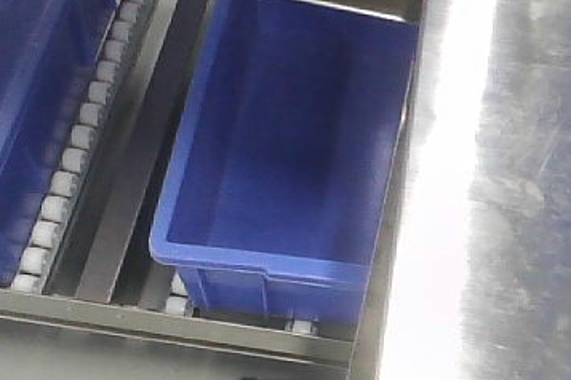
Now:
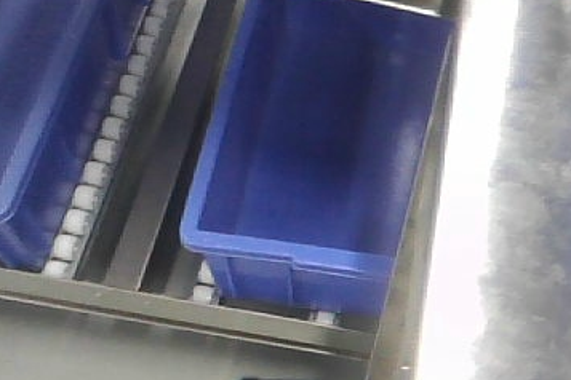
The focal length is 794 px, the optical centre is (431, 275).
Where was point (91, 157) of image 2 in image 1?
[60, 167]
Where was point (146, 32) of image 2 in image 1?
[115, 37]
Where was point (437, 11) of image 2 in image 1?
[403, 17]
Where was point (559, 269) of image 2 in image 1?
[524, 293]
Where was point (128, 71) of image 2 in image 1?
[97, 77]
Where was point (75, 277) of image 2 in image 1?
[45, 291]
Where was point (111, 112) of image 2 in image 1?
[79, 120]
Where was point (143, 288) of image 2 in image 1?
[114, 301]
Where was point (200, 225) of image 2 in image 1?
[170, 237]
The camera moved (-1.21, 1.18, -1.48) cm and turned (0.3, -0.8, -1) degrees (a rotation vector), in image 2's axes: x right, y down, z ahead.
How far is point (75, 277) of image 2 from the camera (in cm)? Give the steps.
Same point in image 1: (45, 291)
Lens distortion: small
With the camera's turn undone = (45, 291) rotated by (-0.3, 0.8, 1) degrees = (58, 288)
Shift in x = 58 - 75 = -17 px
Pixels from centre = 58 - 431 = -373 px
Depth = (focal length * move right - pixels from centre * move ahead) / shift = (794 * (-1.21) - (-373) * (-1.48)) / (-17) = (-960.74 - 552.04) / (-17) = -1512.78 / (-17) = 89.0 cm
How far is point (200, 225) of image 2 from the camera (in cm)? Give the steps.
Same point in image 1: (170, 237)
Lens distortion: small
With the camera's turn undone = (170, 237) rotated by (-0.3, 0.8, 1) degrees = (183, 237)
Shift in x = 183 - 200 = -17 px
Pixels from centre = 183 - 431 = -248 px
Depth = (focal length * move right - pixels from centre * move ahead) / shift = (794 * (-1.21) - (-248) * (-1.48)) / (-17) = (-960.74 - 367.04) / (-17) = -1327.78 / (-17) = 78.1 cm
